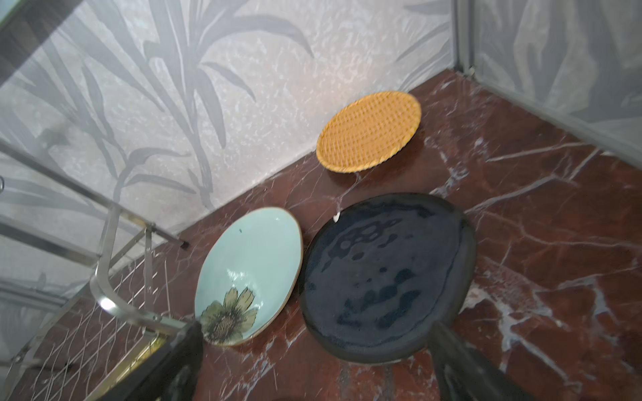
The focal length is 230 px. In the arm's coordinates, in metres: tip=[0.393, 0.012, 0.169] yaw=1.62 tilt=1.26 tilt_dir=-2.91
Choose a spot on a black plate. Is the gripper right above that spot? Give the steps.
Black plate: pixel (386, 276)
Spot straight below the gripper: (401, 380)
Gap right in the picture ≈ 0.009 m (measured parallel to the ground, though from here the point appears left of the landing spot)
Gap up in the picture ≈ 0.084 m
Picture right, in the arm's axes = (cos(yaw), sin(yaw)) = (cos(1.62), sin(1.62)) = (-0.049, 0.999)
Picture up, in the arm's axes = (-sin(yaw), cos(yaw)) = (-0.999, -0.049)
Move = gap right × picture right + gap up × picture up = 0.009 × (-0.049, 0.999) + 0.084 × (-0.999, -0.049) = (-0.084, 0.005) m
Goal = tip + move = (0.393, 0.012) + (-0.084, 0.005) = (0.309, 0.017) m
Distance to move = √((-0.084)² + 0.005²) = 0.084 m
Lined up (within 0.02 m)? 0.084 ≥ 0.02, so no
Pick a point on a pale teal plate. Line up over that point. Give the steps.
Pale teal plate: pixel (255, 256)
Spot straight below the gripper: (401, 380)
Gap right in the picture ≈ -0.185 m
Gap up in the picture ≈ 0.160 m
Picture right, in the arm's axes = (cos(yaw), sin(yaw)) = (cos(1.62), sin(1.62)) = (-0.049, 0.999)
Picture up, in the arm's axes = (-sin(yaw), cos(yaw)) = (-0.999, -0.049)
Move = gap right × picture right + gap up × picture up = -0.185 × (-0.049, 0.999) + 0.160 × (-0.999, -0.049) = (-0.151, -0.193) m
Goal = tip + move = (0.393, 0.012) + (-0.151, -0.193) = (0.242, -0.181) m
Distance to move = √((-0.151)² + (-0.193)²) = 0.245 m
Lined up to begin with (within 0.02 m)? 0.245 ≥ 0.02, so no
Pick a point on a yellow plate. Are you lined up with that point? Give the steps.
Yellow plate: pixel (368, 131)
Spot straight below the gripper: (401, 380)
Gap right in the picture ≈ 0.037 m (measured parallel to the ground, though from here the point appears left of the landing spot)
Gap up in the picture ≈ 0.325 m
Picture right, in the arm's axes = (cos(yaw), sin(yaw)) = (cos(1.62), sin(1.62)) = (-0.049, 0.999)
Picture up, in the arm's axes = (-sin(yaw), cos(yaw)) = (-0.999, -0.049)
Move = gap right × picture right + gap up × picture up = 0.037 × (-0.049, 0.999) + 0.325 × (-0.999, -0.049) = (-0.326, 0.021) m
Goal = tip + move = (0.393, 0.012) + (-0.326, 0.021) = (0.067, 0.033) m
Distance to move = √((-0.326)² + 0.021²) = 0.327 m
Lined up (within 0.02 m)? 0.327 ≥ 0.02, so no
